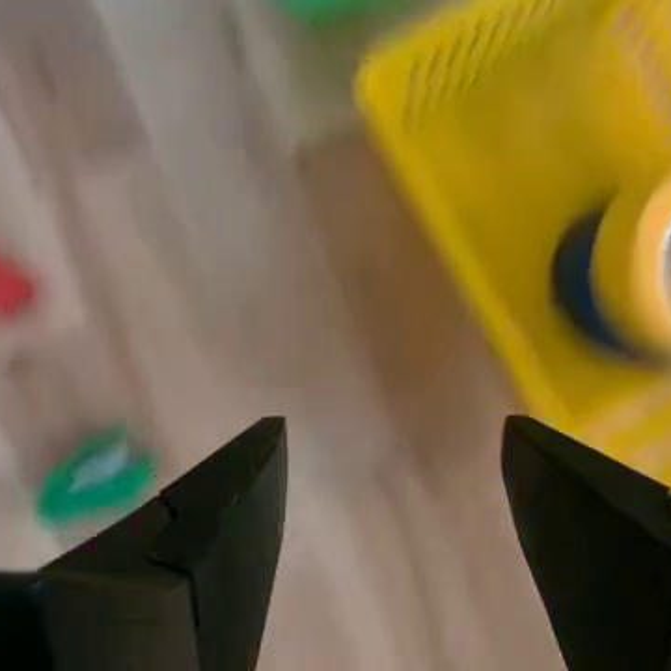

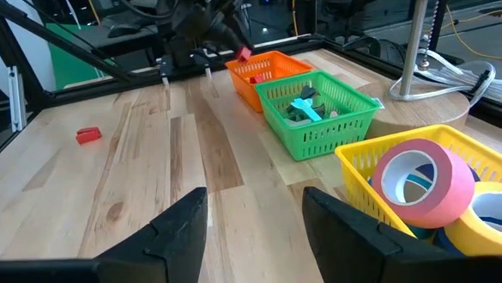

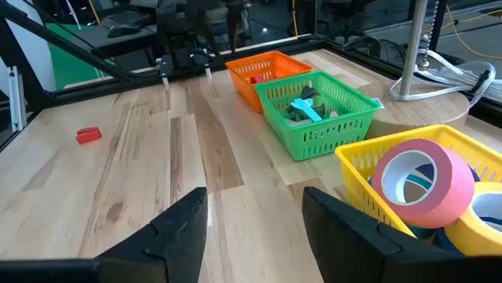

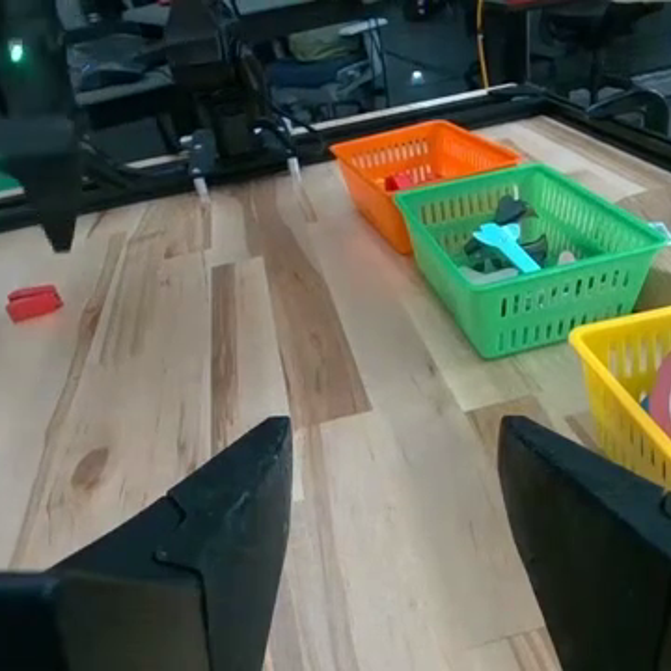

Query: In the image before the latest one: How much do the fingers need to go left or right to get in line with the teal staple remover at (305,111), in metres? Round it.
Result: 0.08m right
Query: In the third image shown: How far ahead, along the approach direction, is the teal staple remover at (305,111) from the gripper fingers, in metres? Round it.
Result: 0.27m
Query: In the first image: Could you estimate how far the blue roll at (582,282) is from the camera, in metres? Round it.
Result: 0.20m
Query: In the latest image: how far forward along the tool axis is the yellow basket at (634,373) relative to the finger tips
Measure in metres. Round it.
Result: 0.15m
